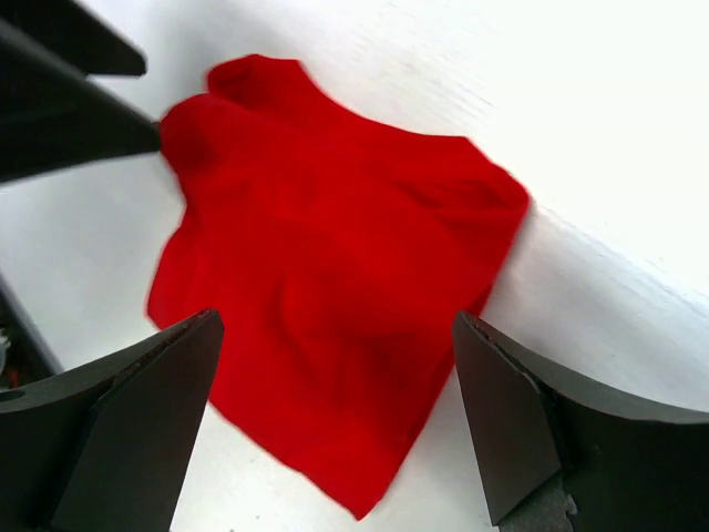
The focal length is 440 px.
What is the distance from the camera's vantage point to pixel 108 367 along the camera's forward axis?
0.093m

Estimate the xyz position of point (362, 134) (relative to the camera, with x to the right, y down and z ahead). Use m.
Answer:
(0.005, -0.081, 0.256)

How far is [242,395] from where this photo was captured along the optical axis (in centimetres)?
28.3

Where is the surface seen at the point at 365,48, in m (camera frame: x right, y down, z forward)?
(0.006, -0.134, 0.257)

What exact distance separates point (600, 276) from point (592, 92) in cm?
8.7

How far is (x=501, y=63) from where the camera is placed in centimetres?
22.1

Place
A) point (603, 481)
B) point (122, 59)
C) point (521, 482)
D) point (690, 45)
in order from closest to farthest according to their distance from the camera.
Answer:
point (603, 481) → point (521, 482) → point (690, 45) → point (122, 59)

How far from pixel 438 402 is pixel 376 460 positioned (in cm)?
5.1

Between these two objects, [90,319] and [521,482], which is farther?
[90,319]

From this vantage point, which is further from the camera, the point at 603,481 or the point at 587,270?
the point at 587,270

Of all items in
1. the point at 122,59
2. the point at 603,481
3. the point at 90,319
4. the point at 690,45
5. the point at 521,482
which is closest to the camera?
the point at 603,481

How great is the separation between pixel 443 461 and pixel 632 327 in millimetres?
127

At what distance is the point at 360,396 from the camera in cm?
25.2

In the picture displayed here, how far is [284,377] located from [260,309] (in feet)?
0.144

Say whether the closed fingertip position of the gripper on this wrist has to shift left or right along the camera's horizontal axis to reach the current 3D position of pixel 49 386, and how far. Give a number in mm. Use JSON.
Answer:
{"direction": "left", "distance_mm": 52}

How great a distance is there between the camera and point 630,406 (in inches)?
2.82

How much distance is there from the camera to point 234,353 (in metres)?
0.283

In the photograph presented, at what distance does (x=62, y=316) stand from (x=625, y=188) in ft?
1.645

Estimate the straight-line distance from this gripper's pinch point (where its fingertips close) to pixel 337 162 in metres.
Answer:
0.111

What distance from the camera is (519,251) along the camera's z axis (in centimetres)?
22.5

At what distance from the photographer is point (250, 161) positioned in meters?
0.237

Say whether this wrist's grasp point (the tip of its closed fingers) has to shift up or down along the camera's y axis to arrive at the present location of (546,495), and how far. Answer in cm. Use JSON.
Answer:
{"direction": "down", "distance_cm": 2.4}

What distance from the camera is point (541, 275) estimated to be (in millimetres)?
220

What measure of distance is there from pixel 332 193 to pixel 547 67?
0.402ft

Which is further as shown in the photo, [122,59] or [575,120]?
[122,59]

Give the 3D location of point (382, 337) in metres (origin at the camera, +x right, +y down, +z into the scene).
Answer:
(0.015, 0.034, 0.232)

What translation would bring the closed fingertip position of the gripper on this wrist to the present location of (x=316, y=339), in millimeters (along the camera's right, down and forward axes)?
(-16, 23, 106)
